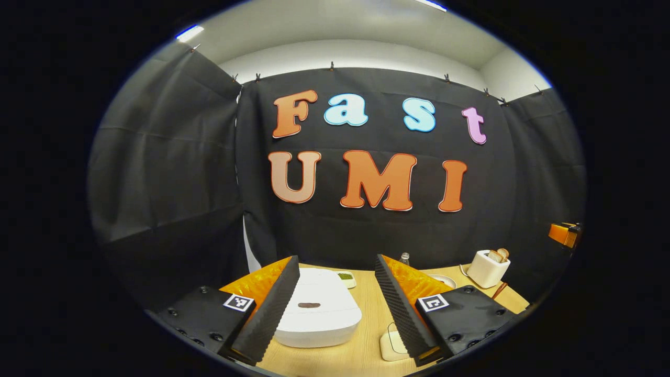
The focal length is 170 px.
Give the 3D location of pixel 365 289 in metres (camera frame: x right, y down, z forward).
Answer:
(0.132, 0.490, 0.601)

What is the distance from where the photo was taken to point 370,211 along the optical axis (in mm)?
800

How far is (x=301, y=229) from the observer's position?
0.89 meters

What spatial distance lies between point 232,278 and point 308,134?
109.9cm

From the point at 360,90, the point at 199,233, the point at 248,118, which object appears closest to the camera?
the point at 199,233

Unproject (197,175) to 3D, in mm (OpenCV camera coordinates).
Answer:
(-653, -84, 588)

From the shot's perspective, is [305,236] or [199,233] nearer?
[199,233]

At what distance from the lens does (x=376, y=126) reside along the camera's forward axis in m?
0.77

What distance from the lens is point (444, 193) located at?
28.75 inches

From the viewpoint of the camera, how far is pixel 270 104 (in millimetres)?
852

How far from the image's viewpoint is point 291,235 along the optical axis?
3.019 feet

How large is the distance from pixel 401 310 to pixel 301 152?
0.85 m

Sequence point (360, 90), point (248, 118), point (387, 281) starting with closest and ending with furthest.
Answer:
point (387, 281)
point (360, 90)
point (248, 118)

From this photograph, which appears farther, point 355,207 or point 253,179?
point 253,179

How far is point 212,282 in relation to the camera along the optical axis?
59.2 centimetres

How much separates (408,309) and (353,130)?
836mm

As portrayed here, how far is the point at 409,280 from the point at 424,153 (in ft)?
2.65

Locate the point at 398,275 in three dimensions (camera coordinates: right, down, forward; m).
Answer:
(0.047, 0.071, 0.103)

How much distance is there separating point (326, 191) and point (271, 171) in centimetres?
34.6

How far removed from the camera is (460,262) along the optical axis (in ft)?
2.35

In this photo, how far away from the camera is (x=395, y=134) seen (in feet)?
2.47

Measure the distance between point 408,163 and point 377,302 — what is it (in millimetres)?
719
